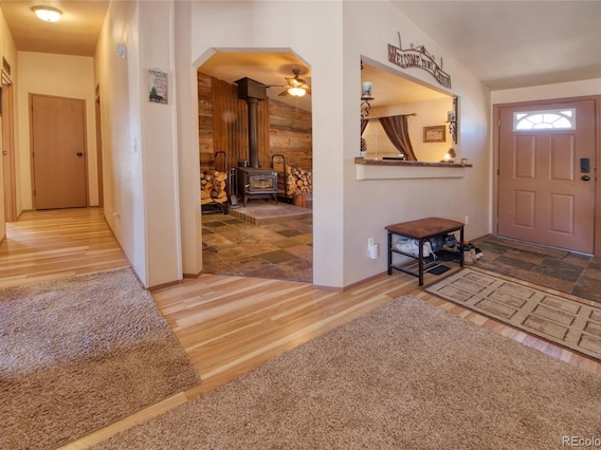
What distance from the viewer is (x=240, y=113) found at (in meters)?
6.31

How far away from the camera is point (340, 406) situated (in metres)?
1.35

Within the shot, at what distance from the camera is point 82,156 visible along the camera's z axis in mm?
5912

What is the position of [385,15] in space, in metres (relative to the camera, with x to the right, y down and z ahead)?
(0.69, -1.72, 2.75)

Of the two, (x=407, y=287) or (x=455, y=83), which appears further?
(x=455, y=83)

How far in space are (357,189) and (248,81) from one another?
4.25 meters

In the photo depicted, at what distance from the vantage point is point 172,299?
2.36m

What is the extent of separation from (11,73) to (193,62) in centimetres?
382

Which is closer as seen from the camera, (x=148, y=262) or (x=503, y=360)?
(x=503, y=360)

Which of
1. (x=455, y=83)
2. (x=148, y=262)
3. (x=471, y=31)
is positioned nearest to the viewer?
(x=148, y=262)

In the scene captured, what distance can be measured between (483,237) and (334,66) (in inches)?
135

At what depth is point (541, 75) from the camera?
388 centimetres

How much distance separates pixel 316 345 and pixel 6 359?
151 cm

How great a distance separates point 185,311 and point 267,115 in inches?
212

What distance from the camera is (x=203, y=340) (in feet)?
6.03

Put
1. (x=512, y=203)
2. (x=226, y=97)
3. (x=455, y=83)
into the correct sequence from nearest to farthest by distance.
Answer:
(x=455, y=83), (x=512, y=203), (x=226, y=97)

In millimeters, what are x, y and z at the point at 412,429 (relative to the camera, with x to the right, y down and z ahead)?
(408, 751, 1236)

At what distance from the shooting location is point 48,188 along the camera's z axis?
18.7 feet

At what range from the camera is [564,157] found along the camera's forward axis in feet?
13.5

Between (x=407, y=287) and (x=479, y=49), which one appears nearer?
(x=407, y=287)

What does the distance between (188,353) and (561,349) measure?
1.99 meters

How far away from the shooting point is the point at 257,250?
366cm

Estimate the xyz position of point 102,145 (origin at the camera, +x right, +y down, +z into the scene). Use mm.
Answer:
(-2980, -1198, 4922)
